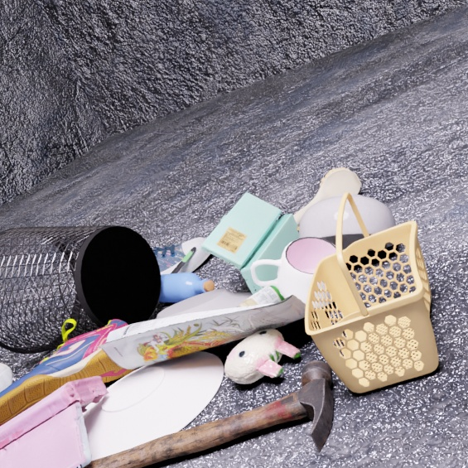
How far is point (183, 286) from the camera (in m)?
1.208
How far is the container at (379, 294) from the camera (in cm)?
80.5
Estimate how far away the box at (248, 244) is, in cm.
113.3
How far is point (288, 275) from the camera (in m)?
0.955
